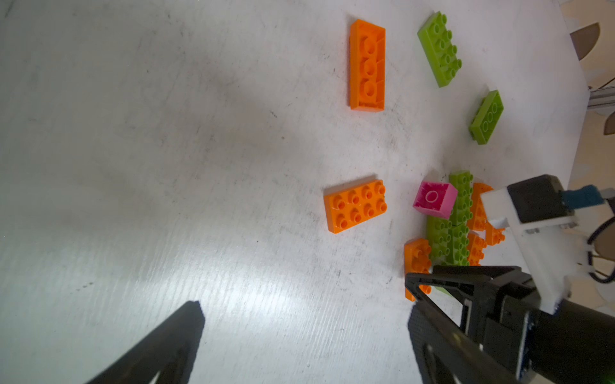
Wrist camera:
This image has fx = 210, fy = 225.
Are both of these false from the camera's view: 'the small pink plastic brick near <434, 202> is left of the gripper' and 'the gripper is right of the small pink plastic brick near <434, 202>'?
yes
To blur out the lime green studded plastic brick near <434, 36> for privacy, which half of the image can stay sharp, left or right?
left
